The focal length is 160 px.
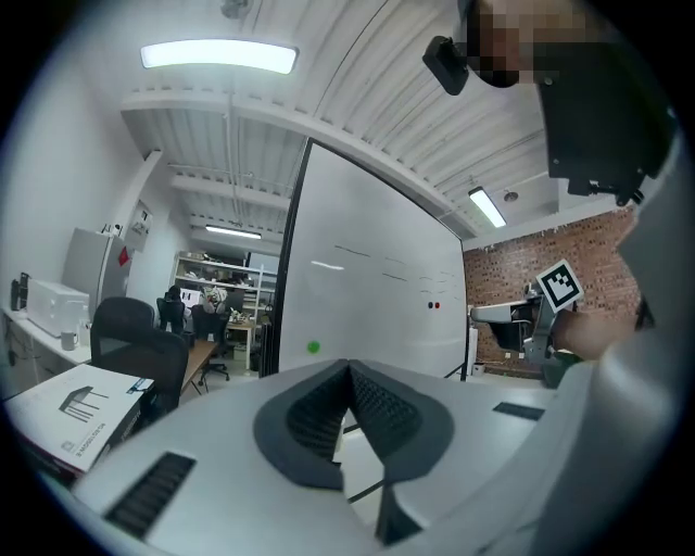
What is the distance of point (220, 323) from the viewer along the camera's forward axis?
191.2 centimetres

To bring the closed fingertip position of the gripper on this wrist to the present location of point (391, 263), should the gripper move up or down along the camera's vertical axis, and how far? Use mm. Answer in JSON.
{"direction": "up", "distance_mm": 102}

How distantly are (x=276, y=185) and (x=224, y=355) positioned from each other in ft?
10.954

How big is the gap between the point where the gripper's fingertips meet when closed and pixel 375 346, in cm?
42.2

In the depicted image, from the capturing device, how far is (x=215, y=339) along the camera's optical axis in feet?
5.960

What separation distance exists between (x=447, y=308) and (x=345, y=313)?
68.9 cm

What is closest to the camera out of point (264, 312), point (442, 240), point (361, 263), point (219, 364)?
point (361, 263)

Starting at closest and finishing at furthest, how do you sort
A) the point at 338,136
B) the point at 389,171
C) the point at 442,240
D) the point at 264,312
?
the point at 442,240
the point at 338,136
the point at 389,171
the point at 264,312

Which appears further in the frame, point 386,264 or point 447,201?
point 447,201

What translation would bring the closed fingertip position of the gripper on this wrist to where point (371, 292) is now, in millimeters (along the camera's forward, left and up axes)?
(404, -69, 2)

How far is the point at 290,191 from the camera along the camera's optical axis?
2579 millimetres

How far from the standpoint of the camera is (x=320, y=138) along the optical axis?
4.567 ft

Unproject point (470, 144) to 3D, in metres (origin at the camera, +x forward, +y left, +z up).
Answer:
(1.350, -1.462, 1.568)

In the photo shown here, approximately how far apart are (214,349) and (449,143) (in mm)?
3279

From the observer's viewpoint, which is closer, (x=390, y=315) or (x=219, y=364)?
(x=390, y=315)

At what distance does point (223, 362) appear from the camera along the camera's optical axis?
2349 millimetres

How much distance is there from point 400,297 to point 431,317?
259 millimetres

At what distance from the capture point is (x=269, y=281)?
415.4 centimetres

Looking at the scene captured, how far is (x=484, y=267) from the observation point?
9.640 ft

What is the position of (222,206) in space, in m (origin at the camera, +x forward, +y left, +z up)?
(2.879, 2.723, 1.512)

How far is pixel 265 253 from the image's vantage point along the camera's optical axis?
4.032m

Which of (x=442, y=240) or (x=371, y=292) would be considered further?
(x=442, y=240)

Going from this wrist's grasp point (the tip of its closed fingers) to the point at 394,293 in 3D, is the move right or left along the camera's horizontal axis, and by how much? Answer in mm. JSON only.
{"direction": "right", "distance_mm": 162}

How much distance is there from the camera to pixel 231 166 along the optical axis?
1.783 meters

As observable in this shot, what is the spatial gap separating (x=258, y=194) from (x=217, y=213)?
161.6 centimetres

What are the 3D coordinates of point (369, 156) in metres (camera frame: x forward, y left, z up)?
(1.625, -0.252, 1.375)

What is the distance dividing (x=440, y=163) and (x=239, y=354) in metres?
4.620
